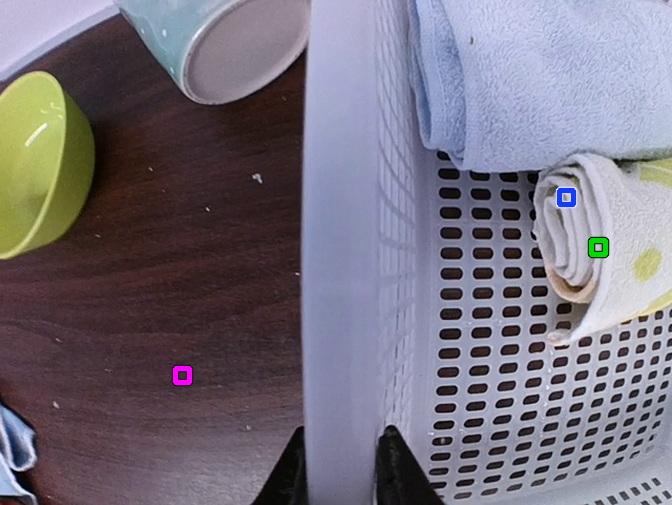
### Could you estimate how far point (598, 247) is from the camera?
10.9 centimetres

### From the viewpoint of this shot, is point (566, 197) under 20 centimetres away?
Yep

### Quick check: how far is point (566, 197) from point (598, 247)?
2.3 centimetres

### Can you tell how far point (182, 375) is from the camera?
17.9 centimetres

